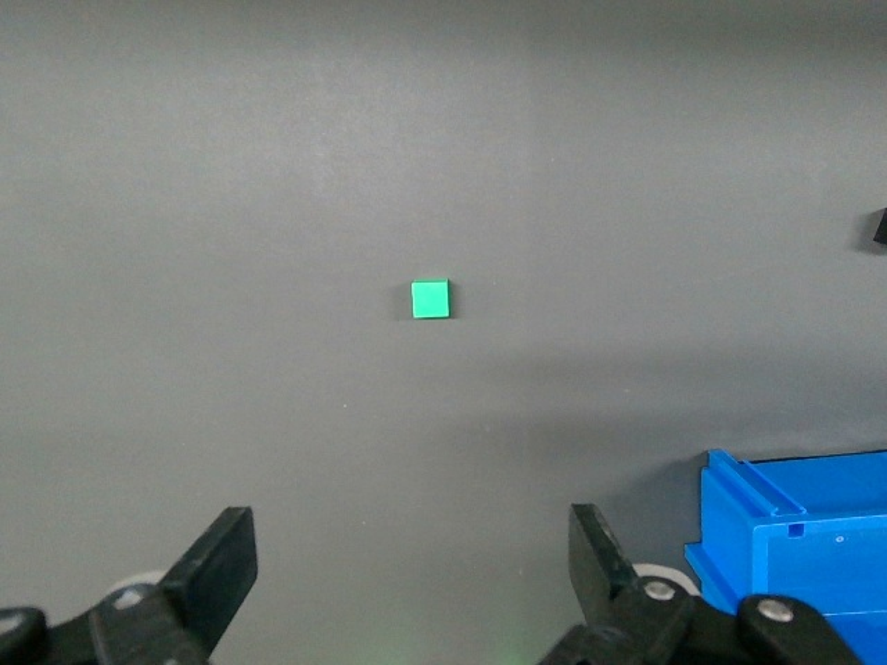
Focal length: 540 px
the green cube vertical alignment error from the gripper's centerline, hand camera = up by 76 mm
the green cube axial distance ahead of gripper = 403 mm
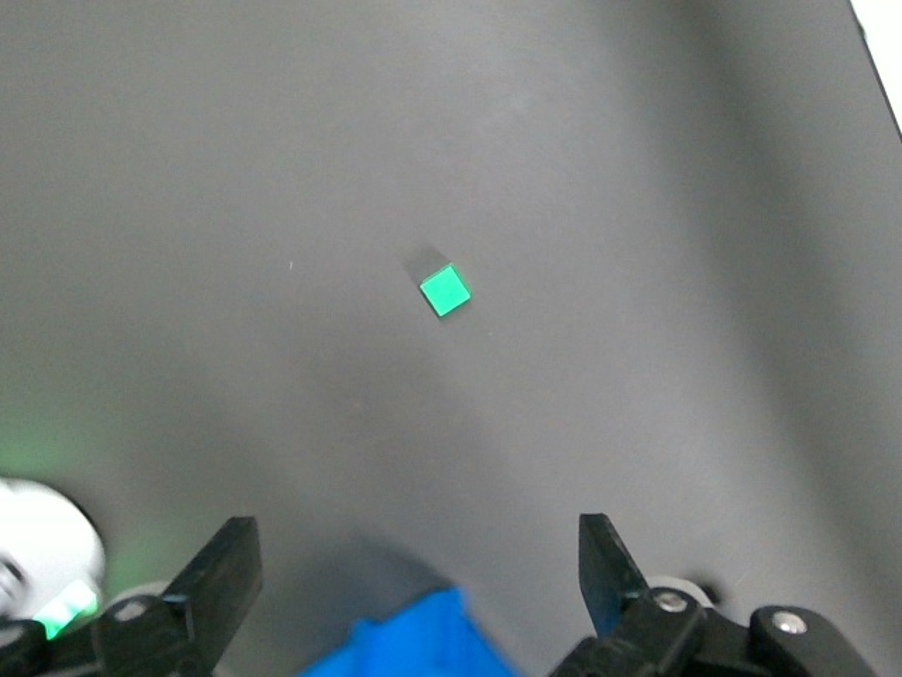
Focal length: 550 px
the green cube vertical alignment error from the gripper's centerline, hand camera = up by 80 mm
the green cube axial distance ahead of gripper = 393 mm
